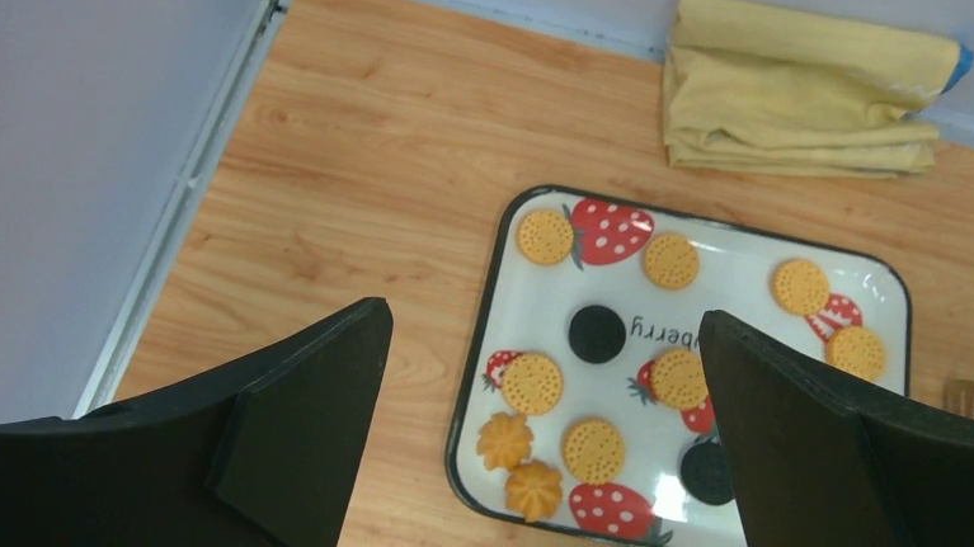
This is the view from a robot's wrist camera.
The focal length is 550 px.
Prompt: Tell me which way, left or right, the TCP should go for the strawberry tray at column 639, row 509.
Response: right

Prompt: The black cookie at column 598, row 330 right of the gripper?
Response: yes

Prompt: how far ahead of the gripper tips is the black cookie at column 598, row 330 along its axis
Round it.
Response: 6in

Prompt: Along the direction of approach, how far does the golden cookie at column 531, row 387 lie ahead of the tips? Round it.
Response: 4in

Prompt: Is the golden cookie at column 531, row 387 on the gripper's right or left side?
Response: left

Prompt: Would the hand remain short of the strawberry tray following a 0.6in forward move along its axis?
Response: yes

